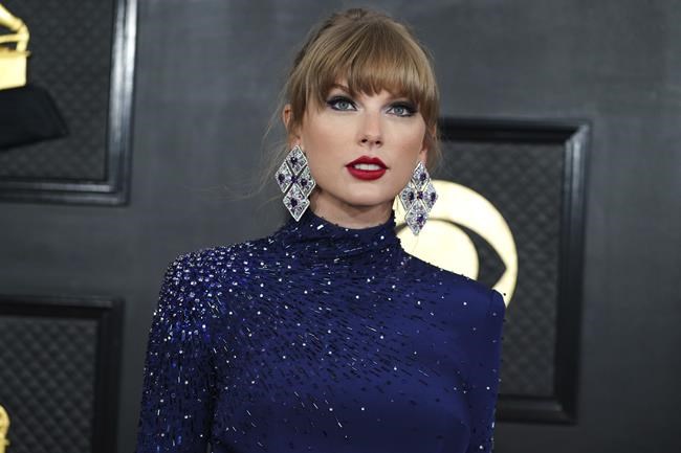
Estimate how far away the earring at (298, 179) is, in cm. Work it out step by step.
Opposite edges: (297, 145), (296, 221)
Real span ≈ 8.7 cm
Apparent span = √((297 - 296)² + (221 - 145)²) = 76 px
Focal length ≈ 1890 px
Distance from the camera = focal length · real span / apparent span = 1890 · 8.7 / 76 = 216.4 cm
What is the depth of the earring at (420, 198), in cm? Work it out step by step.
Opposite edges: (422, 162), (416, 235)
Real span ≈ 8.5 cm
Apparent span = √((422 - 416)² + (235 - 162)²) = 73 px
Distance from the camera = focal length · real span / apparent span = 1890 · 8.5 / 73 = 220.1 cm
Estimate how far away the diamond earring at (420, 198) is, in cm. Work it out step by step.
Opposite edges: (422, 162), (415, 235)
Real span ≈ 8.5 cm
Apparent span = √((422 - 415)² + (235 - 162)²) = 73 px
Distance from the camera = focal length · real span / apparent span = 1890 · 8.5 / 73 = 220.1 cm
